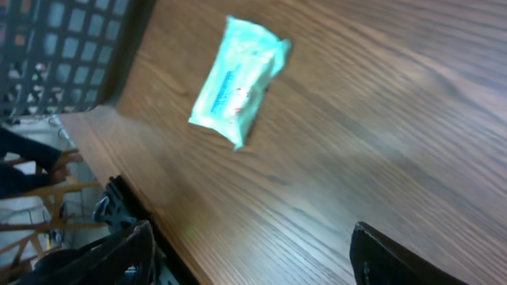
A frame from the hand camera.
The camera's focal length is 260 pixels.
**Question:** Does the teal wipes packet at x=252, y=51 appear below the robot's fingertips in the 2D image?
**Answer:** No.

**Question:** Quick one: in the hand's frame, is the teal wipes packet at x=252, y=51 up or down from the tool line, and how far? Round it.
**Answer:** It's 2 inches up.

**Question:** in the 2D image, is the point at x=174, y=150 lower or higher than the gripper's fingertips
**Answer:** The point at x=174, y=150 is higher in the 2D image.

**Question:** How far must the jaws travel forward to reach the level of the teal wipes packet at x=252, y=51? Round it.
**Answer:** About 8 inches along the axis.

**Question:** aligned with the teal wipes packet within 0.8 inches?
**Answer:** No.

